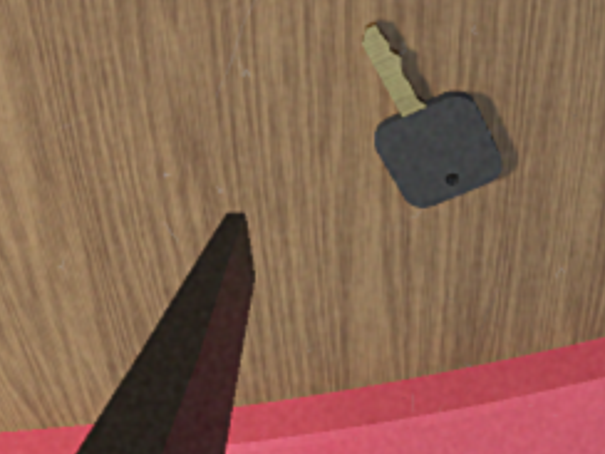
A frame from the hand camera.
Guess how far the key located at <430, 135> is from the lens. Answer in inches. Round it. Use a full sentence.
The key located at <430, 135> is at a depth of 7 in.
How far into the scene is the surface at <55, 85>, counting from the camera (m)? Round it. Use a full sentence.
The distance from the camera to the surface at <55, 85> is 0.19 m.
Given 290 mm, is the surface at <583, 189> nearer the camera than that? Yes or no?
yes
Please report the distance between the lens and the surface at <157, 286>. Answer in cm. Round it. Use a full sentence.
The depth of the surface at <157, 286> is 23 cm.
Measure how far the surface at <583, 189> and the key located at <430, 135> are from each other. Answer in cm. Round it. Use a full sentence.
The straight-line distance between the surface at <583, 189> and the key located at <430, 135> is 5 cm.
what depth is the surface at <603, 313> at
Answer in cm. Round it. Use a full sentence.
The surface at <603, 313> lies at roughly 22 cm from the camera.
